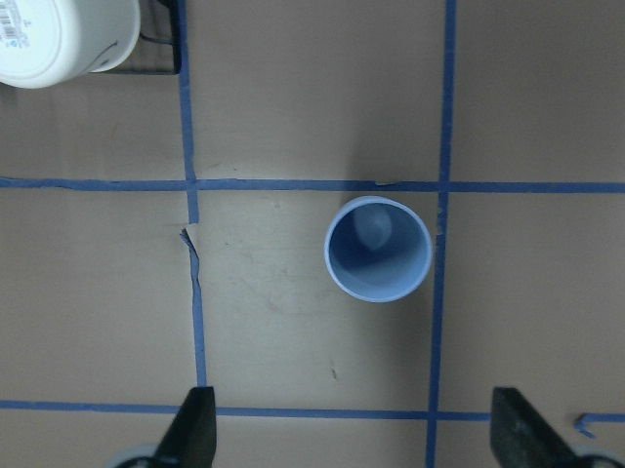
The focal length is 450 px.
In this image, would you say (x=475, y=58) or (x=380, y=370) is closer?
(x=475, y=58)

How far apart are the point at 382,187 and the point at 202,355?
0.252 m

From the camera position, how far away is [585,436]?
477 mm

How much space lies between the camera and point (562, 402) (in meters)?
0.470

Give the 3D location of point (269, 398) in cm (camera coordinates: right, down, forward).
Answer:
(-4.9, 17.2, 47.9)

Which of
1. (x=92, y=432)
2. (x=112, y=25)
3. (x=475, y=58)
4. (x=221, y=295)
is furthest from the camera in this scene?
(x=92, y=432)

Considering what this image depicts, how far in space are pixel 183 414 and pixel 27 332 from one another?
1.432 feet

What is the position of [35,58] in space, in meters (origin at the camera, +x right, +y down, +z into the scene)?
(-0.167, -0.106, 0.269)

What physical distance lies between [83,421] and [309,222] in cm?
32.9

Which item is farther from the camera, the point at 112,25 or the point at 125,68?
the point at 125,68

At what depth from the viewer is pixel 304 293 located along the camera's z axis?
455mm

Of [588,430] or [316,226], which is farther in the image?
[588,430]

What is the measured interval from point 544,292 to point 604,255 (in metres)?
0.066

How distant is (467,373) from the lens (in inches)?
18.39

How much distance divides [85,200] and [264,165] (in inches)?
7.04

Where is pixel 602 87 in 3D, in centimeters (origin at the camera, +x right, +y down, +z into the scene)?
(26.0, -13.5, 40.8)

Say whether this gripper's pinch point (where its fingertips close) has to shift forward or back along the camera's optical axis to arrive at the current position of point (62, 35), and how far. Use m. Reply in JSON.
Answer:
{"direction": "forward", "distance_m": 0.104}

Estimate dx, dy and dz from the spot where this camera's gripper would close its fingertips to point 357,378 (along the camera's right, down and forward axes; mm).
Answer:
(32, 92, 311)

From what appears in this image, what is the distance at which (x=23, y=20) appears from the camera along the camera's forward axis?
259 millimetres

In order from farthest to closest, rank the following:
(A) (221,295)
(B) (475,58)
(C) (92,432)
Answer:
(C) (92,432) → (A) (221,295) → (B) (475,58)

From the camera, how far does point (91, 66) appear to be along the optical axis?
30.8 cm

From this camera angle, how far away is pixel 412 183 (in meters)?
0.430

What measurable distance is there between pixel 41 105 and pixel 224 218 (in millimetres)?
200

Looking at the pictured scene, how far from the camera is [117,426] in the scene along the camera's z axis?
489mm

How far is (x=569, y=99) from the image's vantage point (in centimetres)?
41.1

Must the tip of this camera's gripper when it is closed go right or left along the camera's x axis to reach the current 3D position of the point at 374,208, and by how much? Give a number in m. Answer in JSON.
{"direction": "right", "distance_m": 0.045}

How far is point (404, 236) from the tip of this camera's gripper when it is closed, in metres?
0.265
